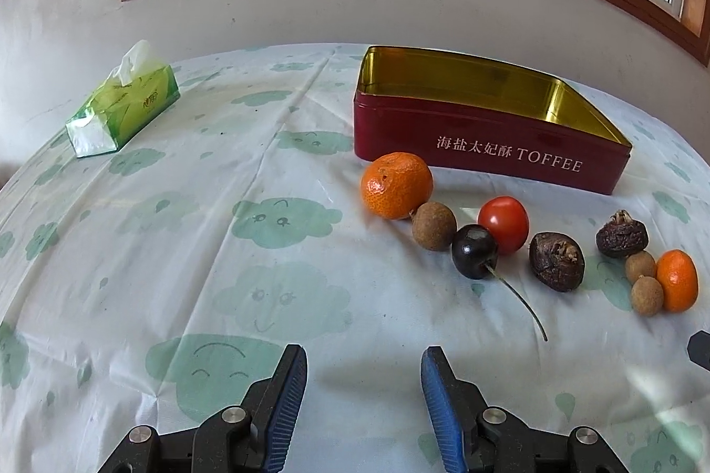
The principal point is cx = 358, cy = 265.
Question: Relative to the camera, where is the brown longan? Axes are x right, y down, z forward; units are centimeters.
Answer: (3.5, -2.2, 15.9)

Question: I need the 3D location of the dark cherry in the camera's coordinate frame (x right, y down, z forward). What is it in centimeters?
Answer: (5.2, -0.9, 14.6)

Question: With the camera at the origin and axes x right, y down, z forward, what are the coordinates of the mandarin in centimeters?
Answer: (1.7, -4.3, 16.3)

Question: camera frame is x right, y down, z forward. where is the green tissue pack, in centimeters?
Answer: (-26.2, -18.0, 24.4)

